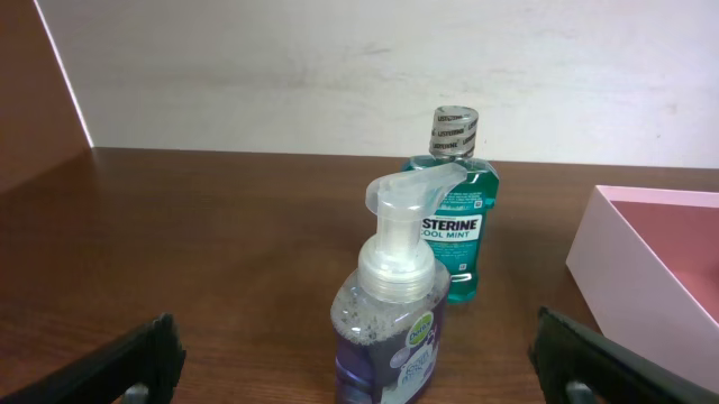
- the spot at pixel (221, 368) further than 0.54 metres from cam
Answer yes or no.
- No
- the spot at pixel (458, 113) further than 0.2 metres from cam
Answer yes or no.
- Yes
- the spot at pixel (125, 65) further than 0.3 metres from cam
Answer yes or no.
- Yes
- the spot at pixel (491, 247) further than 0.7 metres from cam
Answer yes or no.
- No
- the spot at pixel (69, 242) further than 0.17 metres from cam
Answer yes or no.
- Yes
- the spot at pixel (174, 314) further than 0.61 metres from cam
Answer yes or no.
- No
